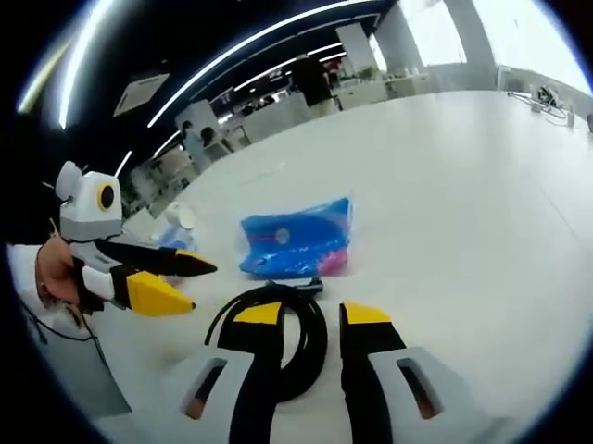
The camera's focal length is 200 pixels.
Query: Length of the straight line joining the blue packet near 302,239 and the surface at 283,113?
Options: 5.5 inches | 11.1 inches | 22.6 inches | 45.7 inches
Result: 45.7 inches
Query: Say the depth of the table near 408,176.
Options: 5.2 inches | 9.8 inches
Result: 9.8 inches
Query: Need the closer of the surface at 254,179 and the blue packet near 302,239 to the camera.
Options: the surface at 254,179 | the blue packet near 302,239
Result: the blue packet near 302,239
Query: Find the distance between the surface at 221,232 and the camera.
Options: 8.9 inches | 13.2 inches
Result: 13.2 inches
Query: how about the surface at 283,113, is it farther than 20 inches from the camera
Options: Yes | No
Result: Yes
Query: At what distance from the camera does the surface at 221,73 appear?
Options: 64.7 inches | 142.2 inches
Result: 142.2 inches
